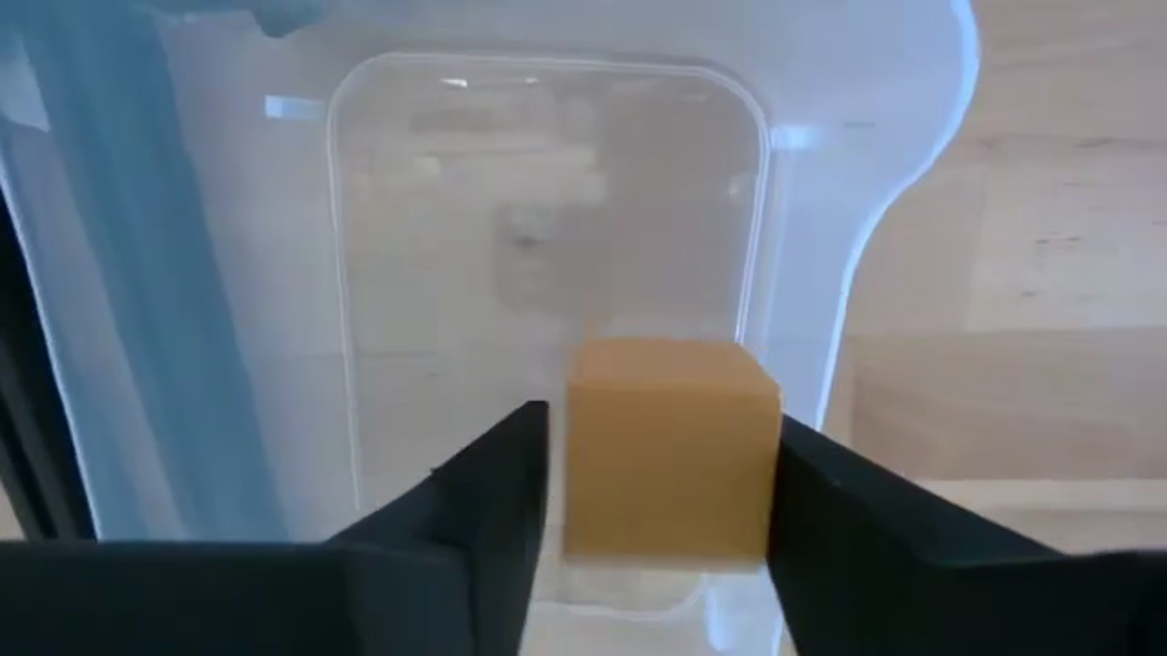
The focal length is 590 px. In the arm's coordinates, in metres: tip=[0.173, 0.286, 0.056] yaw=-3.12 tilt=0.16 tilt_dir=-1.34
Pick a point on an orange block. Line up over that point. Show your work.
Orange block: at (664, 449)
Going straight down, the gripper lands at: (643, 437)
Gap right in the picture ≈ 0.002 m
Gap up in the picture ≈ 0.007 m, ignoring height (the point only appears below the landing spot because of the viewpoint)
Picture right, in the arm's axes = (cos(yaw), sin(yaw)) = (cos(-3.12), sin(-3.12)) = (-1.000, -0.022)
Picture up, in the arm's axes = (-sin(yaw), cos(yaw)) = (0.022, -1.000)
Move = gap right × picture right + gap up × picture up = 0.002 × (-1.000, -0.022) + 0.007 × (0.022, -1.000) = (-0.002, -0.007) m
New position = tip + move = (0.173, 0.286) + (-0.002, -0.007) = (0.171, 0.279) m
Length of the move = √((-0.002)² + (-0.007)²) = 0.007 m
Lined up to begin with (within 0.02 m)? 0.007 < 0.02, so yes
